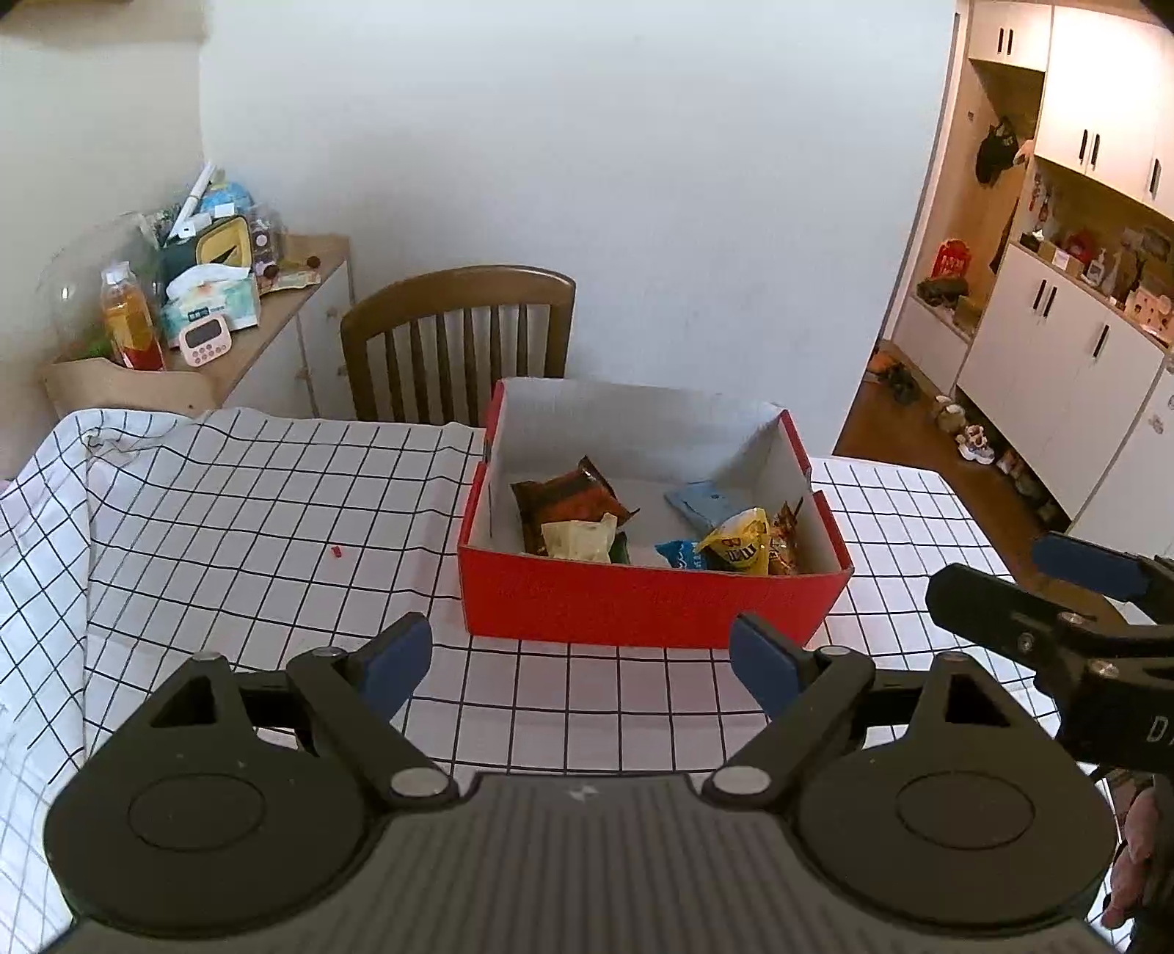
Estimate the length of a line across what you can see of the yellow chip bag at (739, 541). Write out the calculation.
True span: about 5.2 cm
Edge pixels: (700, 541), (768, 541)
Span in the image = 768 - 700 = 68 px
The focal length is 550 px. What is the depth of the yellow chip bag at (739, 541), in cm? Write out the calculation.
Depth = focal length * true span / span in the image = 550 * 5.2 / 68 = 42.1 cm
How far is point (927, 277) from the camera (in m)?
2.486
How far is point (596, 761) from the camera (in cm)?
34.8
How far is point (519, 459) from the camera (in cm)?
54.9
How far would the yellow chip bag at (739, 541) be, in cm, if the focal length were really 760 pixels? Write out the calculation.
Depth = focal length * true span / span in the image = 760 * 5.2 / 68 = 58.1 cm
